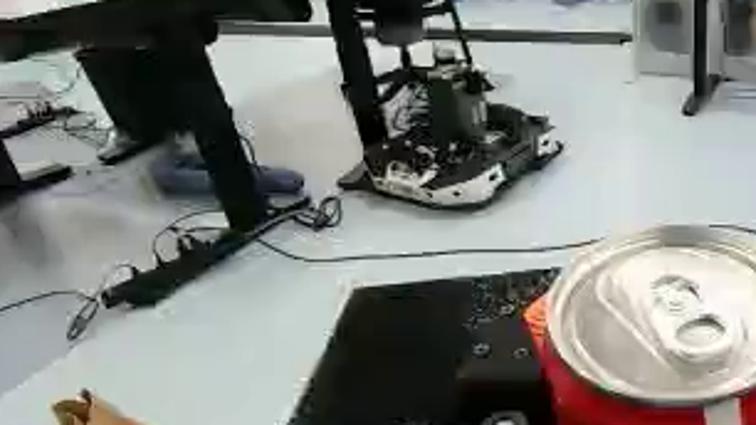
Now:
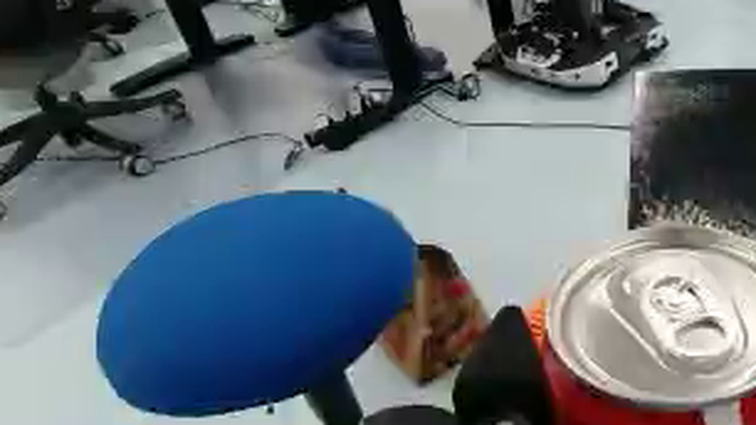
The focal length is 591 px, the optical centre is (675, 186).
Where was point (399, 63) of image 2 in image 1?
[234, 193]
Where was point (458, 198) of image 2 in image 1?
[293, 361]
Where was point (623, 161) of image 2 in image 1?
hidden
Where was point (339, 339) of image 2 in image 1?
out of view
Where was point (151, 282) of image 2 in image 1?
out of view
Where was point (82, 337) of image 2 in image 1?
out of view
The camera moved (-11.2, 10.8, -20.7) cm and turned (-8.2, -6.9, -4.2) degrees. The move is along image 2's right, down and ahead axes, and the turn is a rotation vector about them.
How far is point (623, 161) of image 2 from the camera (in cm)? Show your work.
In image 1: hidden, so can't triangulate
Depth: about 187.6 cm
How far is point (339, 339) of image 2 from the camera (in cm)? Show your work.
In image 1: out of view, so can't triangulate
Depth: about 61.3 cm
